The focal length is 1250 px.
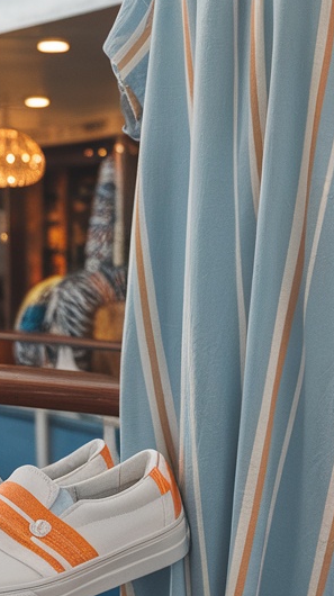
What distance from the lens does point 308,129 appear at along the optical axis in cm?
89

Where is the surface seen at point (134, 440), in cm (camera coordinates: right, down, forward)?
(-3, 11, 100)

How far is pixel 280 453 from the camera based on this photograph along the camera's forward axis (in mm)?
896

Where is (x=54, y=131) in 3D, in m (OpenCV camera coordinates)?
(-0.96, -1.42, 10.68)

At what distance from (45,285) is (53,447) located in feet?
9.32

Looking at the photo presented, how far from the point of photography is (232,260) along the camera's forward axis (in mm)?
933

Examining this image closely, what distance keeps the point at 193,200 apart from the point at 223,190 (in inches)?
0.9

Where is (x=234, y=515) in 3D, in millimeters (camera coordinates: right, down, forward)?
(49, 157, 901)

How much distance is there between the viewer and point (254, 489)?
0.89m

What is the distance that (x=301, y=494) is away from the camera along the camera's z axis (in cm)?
89

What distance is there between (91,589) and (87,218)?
36.9 ft

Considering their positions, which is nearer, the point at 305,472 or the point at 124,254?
the point at 305,472

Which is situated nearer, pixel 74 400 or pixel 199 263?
pixel 199 263

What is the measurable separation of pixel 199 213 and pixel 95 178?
424 inches

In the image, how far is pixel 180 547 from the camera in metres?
0.91

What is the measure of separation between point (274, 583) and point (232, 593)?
33 millimetres

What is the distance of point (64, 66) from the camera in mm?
6842

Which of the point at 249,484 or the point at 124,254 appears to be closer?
the point at 249,484

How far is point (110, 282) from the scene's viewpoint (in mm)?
5272

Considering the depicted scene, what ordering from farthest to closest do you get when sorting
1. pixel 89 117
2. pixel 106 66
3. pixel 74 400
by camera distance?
pixel 89 117, pixel 106 66, pixel 74 400

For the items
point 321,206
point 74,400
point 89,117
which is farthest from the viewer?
point 89,117

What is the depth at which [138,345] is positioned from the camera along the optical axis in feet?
3.30

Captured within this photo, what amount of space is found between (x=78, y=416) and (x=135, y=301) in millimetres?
1795
